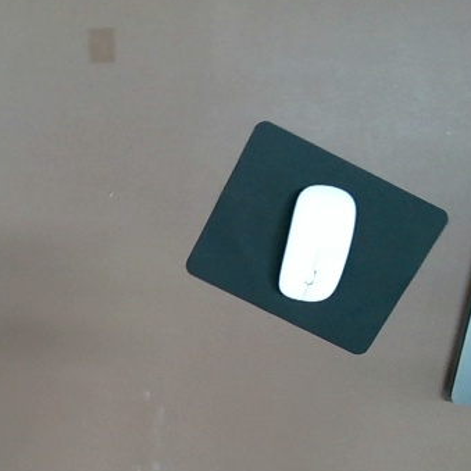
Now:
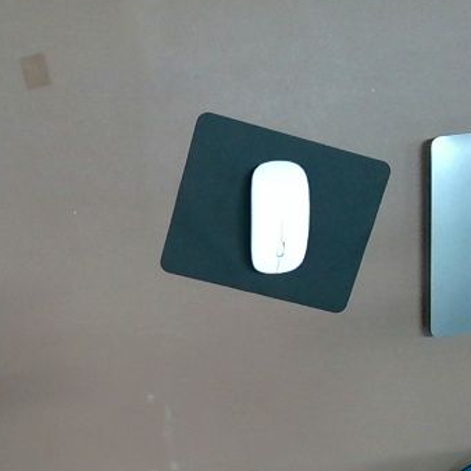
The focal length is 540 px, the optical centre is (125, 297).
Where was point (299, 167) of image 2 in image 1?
[350, 197]
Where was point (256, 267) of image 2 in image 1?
[282, 290]
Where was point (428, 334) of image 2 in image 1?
[448, 398]
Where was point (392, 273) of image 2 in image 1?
[424, 327]
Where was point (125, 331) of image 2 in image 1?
[136, 323]
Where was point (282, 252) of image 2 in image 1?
[312, 280]
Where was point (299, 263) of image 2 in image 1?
[327, 295]
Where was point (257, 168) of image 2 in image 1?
[306, 189]
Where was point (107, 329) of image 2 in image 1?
[119, 318]
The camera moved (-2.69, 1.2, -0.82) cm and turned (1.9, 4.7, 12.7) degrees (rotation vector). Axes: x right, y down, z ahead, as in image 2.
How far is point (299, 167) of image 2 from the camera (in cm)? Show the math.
In image 1: (350, 197)
Lens distortion: small
Without the rotation = (350, 197) rotated by (-1.9, -4.7, -12.7) degrees = (274, 177)
Disparity in x = 274 - 299 = -25 px
Pixels from centre = 274 - 125 = 149 px
Depth = (focal length * move right - pixels from centre * move ahead) / disparity = (540 * (-2.69) - 149 * (-0.82)) / (-25) = (-1452.6 - (-122.18)) / (-25) = -1330.42 / (-25) = 53.2 cm
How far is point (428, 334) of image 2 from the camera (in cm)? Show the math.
In image 1: (448, 398)
Lens distortion: small
Without the rotation = (448, 398) rotated by (-1.9, -4.7, -12.7) degrees = (407, 346)
Disparity in x = 407 - 428 = -21 px
Pixels from centre = 407 - 125 = 282 px
Depth = (focal length * move right - pixels from centre * move ahead) / disparity = (540 * (-2.69) - 282 * (-0.82)) / (-21) = (-1452.6 - (-231.24)) / (-21) = -1221.36 / (-21) = 58.2 cm
